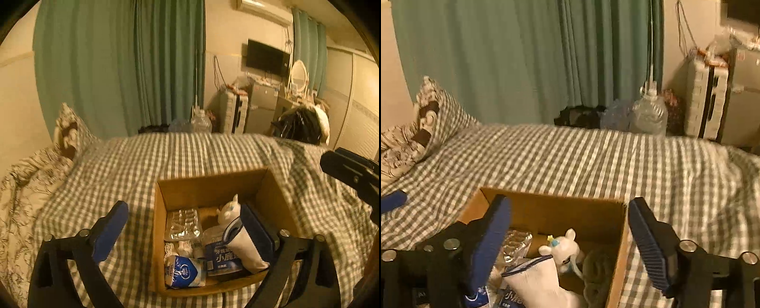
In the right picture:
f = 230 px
which is deeper point (x=608, y=123) or the white toy at (x=564, y=245)
Use a full sentence.

Of point (x=608, y=123) and the white toy at (x=564, y=245), the more remote from the camera is point (x=608, y=123).

Distance of point (x=474, y=196) from the lens? Tell me briefly.

The depth of point (x=474, y=196) is 31.6 centimetres.

Need depth of point (x=389, y=222) from the camera. Tell me briefly.

Point (x=389, y=222) lies at roughly 34.1 centimetres from the camera.

Let me know the depth of point (x=406, y=27). Use a full sentence.

In this image, the depth of point (x=406, y=27) is roughly 59.1 centimetres.

How far from the camera would you say point (x=694, y=215) is? Tell me briefly.

Point (x=694, y=215) sits 33.7 centimetres from the camera.

how far away is point (x=534, y=69) from the camera in this shot
Use a full sentence.

The estimated depth of point (x=534, y=69) from the camera is 158.6 centimetres.

camera to point (x=388, y=152) distance pls
Tell me briefly.

The range from the camera to point (x=388, y=152) is 47.1 centimetres.

